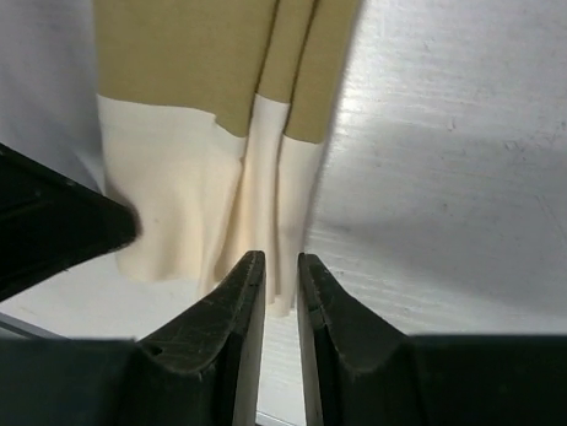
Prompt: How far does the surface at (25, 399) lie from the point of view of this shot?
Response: Approx. 3.2 centimeters

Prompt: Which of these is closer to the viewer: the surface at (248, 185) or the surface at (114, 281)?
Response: The surface at (248, 185)

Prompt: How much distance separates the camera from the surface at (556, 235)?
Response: Approx. 13.8 centimeters

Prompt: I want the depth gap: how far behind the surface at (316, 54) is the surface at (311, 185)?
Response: Approx. 2.4 centimeters

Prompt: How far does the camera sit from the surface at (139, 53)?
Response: Approx. 15.2 centimeters

